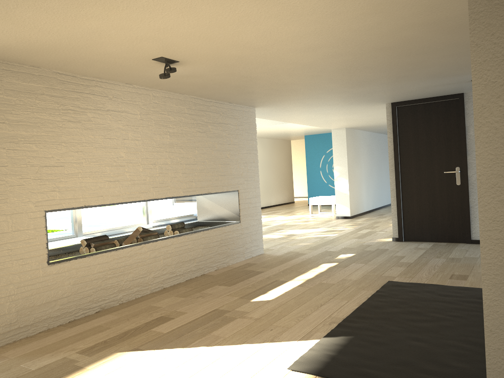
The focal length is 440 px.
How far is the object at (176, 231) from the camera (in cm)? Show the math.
Edge pixels: (168, 233), (187, 229)
Real size ≈ 22.0 cm
Apparent size = √((187 − 168)² + (233 − 229)²) = 19 px
Distance = focal length × real size ÷ apparent size = 440 × 22.0 ÷ 19 = 509.5 cm
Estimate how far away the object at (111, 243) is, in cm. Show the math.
Edge pixels: (90, 248), (119, 245)
Real size ≈ 27.6 cm
Apparent size = √((119 − 90)² + (248 − 245)²) = 29 px
Distance = focal length × real size ÷ apparent size = 440 × 27.6 ÷ 29 = 418.8 cm
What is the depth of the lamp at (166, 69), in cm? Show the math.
Edge pixels: (152, 59), (176, 71)
Real size ≈ 20.3 cm
Apparent size = √((176 − 152)² + (71 − 59)²) = 27 px
Distance = focal length × real size ÷ apparent size = 440 × 20.3 ÷ 27 = 330.8 cm
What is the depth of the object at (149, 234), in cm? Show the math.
Edge pixels: (137, 237), (158, 235)
Real size ≈ 22.4 cm
Apparent size = √((158 − 137)² + (237 − 235)²) = 21 px
Distance = focal length × real size ÷ apparent size = 440 × 22.4 ÷ 21 = 469.3 cm
